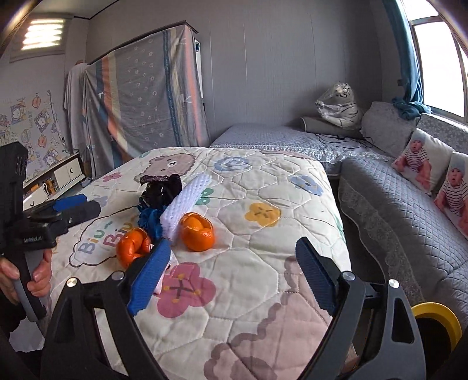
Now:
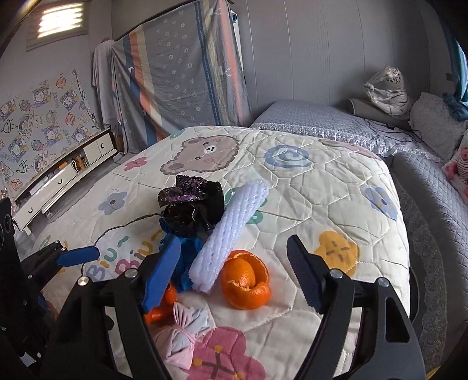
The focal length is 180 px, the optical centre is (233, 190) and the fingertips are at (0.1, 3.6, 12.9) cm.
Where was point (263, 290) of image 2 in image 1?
[208, 233]
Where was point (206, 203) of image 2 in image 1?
[170, 186]
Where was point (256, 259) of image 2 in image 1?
[204, 218]
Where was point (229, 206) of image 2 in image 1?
[185, 187]
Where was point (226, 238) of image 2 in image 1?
[182, 201]
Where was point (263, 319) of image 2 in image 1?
[211, 254]
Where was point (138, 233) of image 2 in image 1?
[120, 218]
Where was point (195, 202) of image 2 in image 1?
[163, 183]
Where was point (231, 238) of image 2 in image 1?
[186, 201]
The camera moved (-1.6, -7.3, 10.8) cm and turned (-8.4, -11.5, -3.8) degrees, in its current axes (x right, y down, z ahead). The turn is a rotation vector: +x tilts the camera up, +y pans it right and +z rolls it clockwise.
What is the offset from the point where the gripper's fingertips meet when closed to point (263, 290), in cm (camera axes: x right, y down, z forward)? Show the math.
Match in image 1: (208, 233)
Lens distortion: too large to triangulate
Depth by eye ≈ 14.8 cm
Right of the camera ≈ 2.7 cm
Down from the camera ≈ 9.5 cm
From the fingertips = (right, down, depth) - fingertips = (2.7, 9.5, 14.8) - (0.1, 3.6, 12.9) = (2.6, 5.9, 1.9) cm
Between the fingers? no
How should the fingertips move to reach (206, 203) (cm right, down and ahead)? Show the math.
Match in image 1: (170, 186)
Lens distortion: small
With the camera's turn undone = (170, 186) rotated by (8.4, 11.5, 3.8) degrees = (209, 157)
Disparity in y = 157 - 203 = -46 px
Pixels from centre = 157 - 190 = -33 px
Depth = (focal length * move down - pixels from centre * move ahead) / disparity = (180 * (-7.3) - (-33) * 10.8) / (-46) = (-1314 - (-356.4)) / (-46) = -957.6 / (-46) = 20.8 cm
Right of the camera = (x - centre x) * depth / focal length = (206 - 233) * 20.8 / 180 = -3.1 cm
Down from the camera = (y - centre y) * depth / focal length = (203 - 190) * 20.8 / 180 = 1.5 cm
From the fingertips = (right, down, depth) - fingertips = (-3.1, 1.5, 20.8) - (0.1, 3.6, 12.9) = (-3.2, -2.1, 7.9) cm
Between the fingers? no
